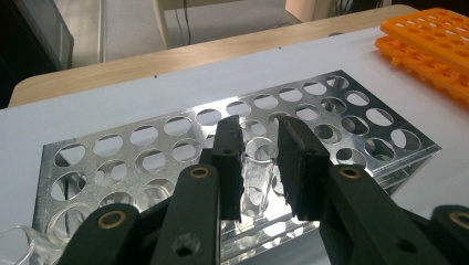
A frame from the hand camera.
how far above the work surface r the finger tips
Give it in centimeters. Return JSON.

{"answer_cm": 11}

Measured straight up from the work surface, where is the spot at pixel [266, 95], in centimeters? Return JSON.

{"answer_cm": 7}

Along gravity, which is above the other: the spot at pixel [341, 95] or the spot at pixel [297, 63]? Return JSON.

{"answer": "spot at pixel [341, 95]"}

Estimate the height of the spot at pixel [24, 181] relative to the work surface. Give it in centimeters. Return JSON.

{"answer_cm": 0}

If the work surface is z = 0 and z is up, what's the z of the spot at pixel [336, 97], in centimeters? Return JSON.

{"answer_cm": 7}

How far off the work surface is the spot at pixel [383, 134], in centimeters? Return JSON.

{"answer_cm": 7}

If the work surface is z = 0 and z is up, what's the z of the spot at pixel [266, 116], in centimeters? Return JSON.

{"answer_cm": 7}

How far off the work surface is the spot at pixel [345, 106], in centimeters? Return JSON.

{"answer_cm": 7}

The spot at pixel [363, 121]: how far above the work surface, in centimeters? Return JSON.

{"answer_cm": 7}

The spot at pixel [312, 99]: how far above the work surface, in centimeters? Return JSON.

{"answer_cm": 7}

